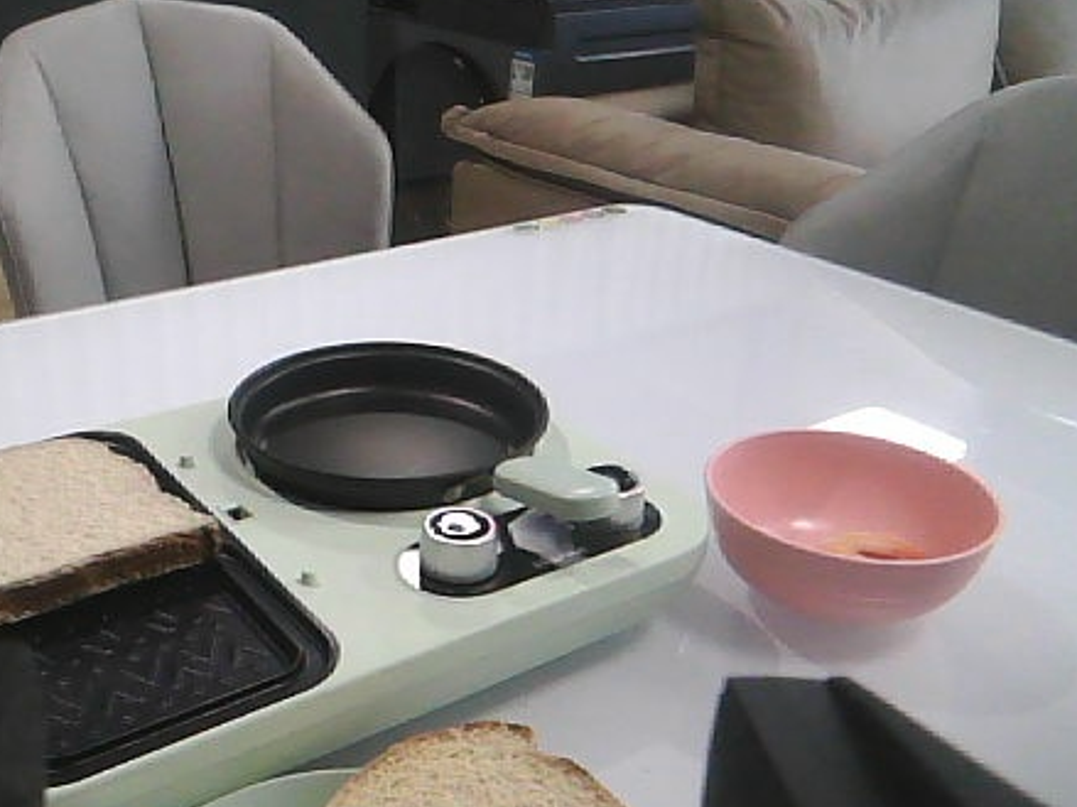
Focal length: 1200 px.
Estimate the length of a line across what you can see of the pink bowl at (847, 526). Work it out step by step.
True span: about 12.5 cm
Edge pixels: (715, 526), (999, 526)
Apparent span = 999 - 715 = 284 px
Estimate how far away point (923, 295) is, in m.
0.991
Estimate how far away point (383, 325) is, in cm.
92.6
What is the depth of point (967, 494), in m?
0.582
